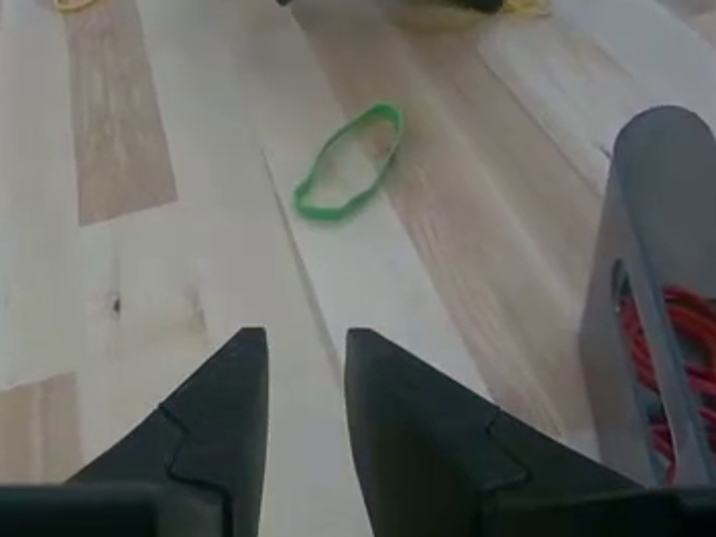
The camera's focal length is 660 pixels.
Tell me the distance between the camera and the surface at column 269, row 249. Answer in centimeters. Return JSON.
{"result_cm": 27.7}
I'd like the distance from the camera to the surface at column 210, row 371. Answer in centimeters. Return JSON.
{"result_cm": 8.6}
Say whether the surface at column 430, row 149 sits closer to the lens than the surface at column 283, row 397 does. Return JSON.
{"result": false}
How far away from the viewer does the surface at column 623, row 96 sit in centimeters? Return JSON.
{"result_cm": 32.6}
